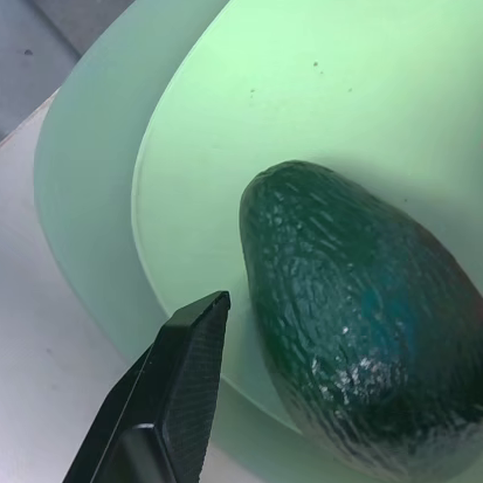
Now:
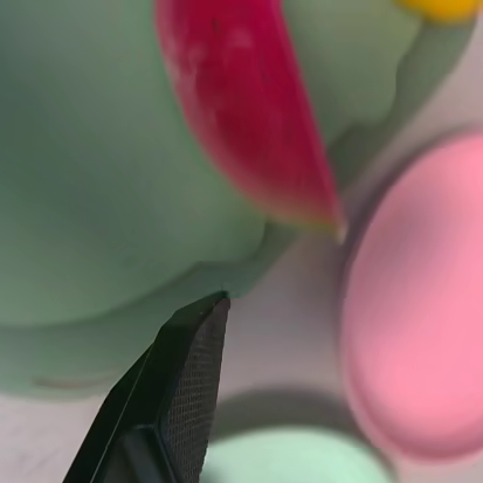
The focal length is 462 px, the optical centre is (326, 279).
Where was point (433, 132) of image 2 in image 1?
out of view
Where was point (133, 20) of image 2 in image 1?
[462, 139]
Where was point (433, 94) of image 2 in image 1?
out of view
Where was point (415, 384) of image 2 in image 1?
out of view
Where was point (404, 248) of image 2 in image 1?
out of view
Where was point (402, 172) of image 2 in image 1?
out of view
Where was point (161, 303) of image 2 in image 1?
out of view
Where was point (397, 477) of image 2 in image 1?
out of view
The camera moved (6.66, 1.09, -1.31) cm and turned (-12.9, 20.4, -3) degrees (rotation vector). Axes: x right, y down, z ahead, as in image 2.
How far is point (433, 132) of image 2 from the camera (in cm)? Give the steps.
Same point in image 1: out of view, so can't triangulate
Depth ≈ 24.9 cm
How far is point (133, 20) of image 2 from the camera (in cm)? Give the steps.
Same point in image 1: (462, 139)
Lens distortion: small
Without the rotation = (462, 139) rotated by (12.9, -20.4, 3) degrees = (308, 27)
Shift in x = 308 - 133 = 175 px
Pixels from centre = 308 - 326 = -18 px
Depth = (focal length × move right - pixels from centre × move ahead) / shift = (462 × 6.66 - (-18) × (-1.31)) / 175 = (3076.92 - 23.58) / 175 = 3053.34 / 175 = 17.4 cm
